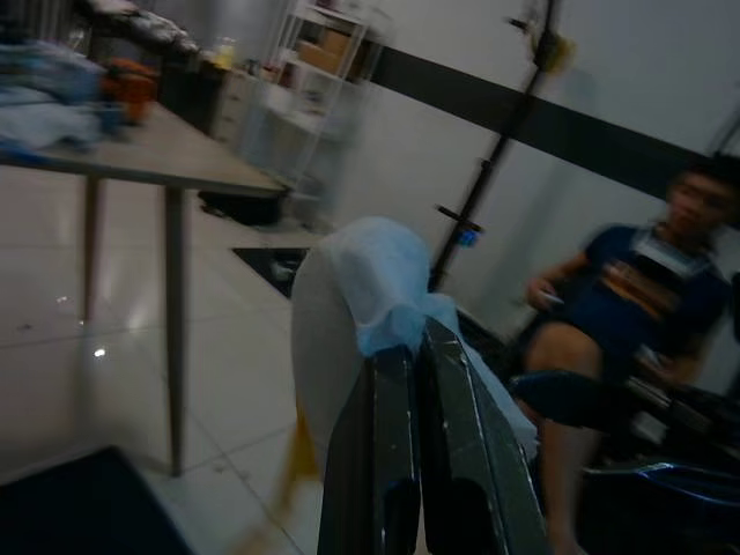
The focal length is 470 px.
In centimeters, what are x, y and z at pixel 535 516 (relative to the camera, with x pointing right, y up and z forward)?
(2.1, -3.1, 6.0)

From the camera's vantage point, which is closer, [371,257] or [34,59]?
[371,257]

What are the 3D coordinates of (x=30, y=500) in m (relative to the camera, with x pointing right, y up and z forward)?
(-0.631, -0.407, 0.845)

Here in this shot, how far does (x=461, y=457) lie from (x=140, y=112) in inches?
40.57

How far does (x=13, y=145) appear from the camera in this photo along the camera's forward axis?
56.4 cm

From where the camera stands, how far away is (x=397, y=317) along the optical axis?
0.300ft

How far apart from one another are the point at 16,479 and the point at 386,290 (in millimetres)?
1089

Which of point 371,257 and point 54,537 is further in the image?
point 54,537

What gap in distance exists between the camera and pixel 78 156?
63.1 centimetres

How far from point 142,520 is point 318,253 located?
0.999 metres

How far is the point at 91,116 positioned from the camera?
758 millimetres

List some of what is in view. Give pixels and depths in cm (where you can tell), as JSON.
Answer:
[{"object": "seated person", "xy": [624, 313]}, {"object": "white trash", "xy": [357, 313], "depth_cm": 10.0}]

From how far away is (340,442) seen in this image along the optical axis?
7.3 cm

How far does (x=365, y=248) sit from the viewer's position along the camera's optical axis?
110 mm

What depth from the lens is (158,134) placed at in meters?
0.862

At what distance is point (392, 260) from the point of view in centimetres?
10.7

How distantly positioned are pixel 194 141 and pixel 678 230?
118.7 cm
